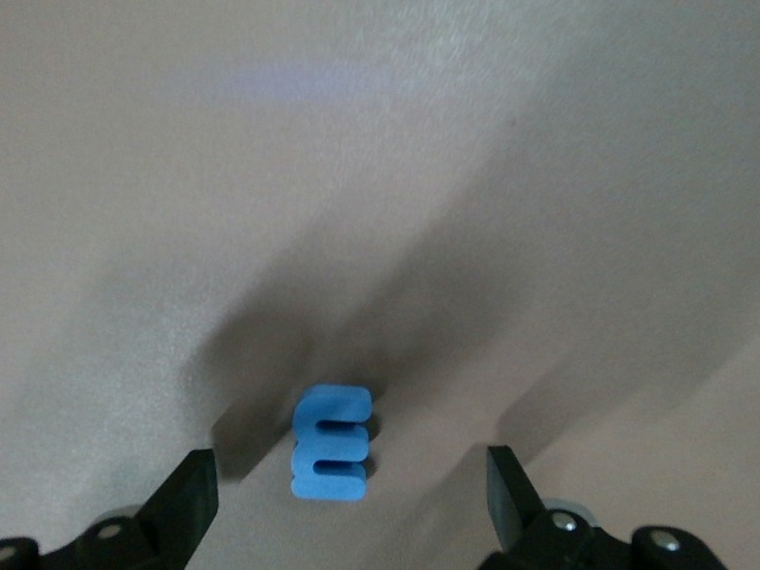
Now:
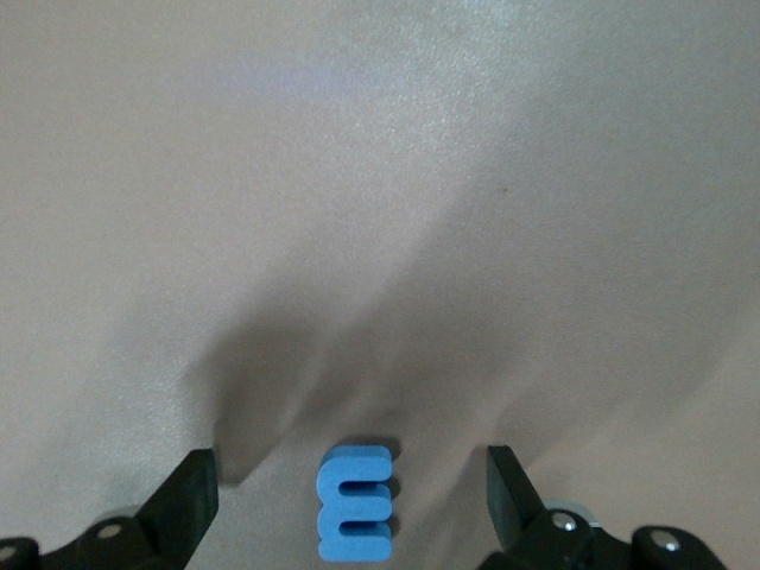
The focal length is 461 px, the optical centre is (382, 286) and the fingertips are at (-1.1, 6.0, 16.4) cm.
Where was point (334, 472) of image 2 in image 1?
[311, 409]
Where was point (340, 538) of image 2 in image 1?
[313, 476]
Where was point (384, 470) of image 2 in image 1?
[363, 411]
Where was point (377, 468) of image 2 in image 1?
[355, 408]
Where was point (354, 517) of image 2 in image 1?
[329, 456]
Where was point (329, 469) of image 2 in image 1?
[305, 407]
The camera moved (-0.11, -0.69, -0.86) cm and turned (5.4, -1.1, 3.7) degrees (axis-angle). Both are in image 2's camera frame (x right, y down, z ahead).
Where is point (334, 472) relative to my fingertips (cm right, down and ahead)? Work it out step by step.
In image 1: (311, 409)
Lens distortion: small, but the parallax is too slight for a reliable depth
Depth by eye: about 14.7 cm
Right of the camera = (x - centre x) * depth / focal length = (334 - 382) * 14.7 / 461 = -1.5 cm
Down from the camera = (y - centre y) * depth / focal length = (472 - 286) * 14.7 / 461 = 5.9 cm
From the fingertips = (right, down, depth) - fingertips = (-1.5, 5.9, 14.7) - (-1.1, 6.0, 16.4) = (-0.4, -0.1, -1.7) cm
Between the fingers? yes
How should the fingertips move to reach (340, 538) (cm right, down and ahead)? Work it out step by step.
In image 1: (313, 476)
Lens distortion: small
With the camera's turn undone = (313, 476) rotated by (-5.4, 1.1, -3.7) degrees = (333, 532)
Shift in x = 333 - 340 = -7 px, too small to triangulate
Depth by eye: about 14.9 cm
Right of the camera = (x - centre x) * depth / focal length = (340 - 382) * 14.9 / 461 = -1.4 cm
Down from the camera = (y - centre y) * depth / focal length = (538 - 286) * 14.9 / 461 = 8.1 cm
From the fingertips = (right, down, depth) - fingertips = (-1.4, 8.1, 14.9) - (-1.1, 6.0, 16.4) = (-0.3, 2.1, -1.5) cm
Between the fingers? no
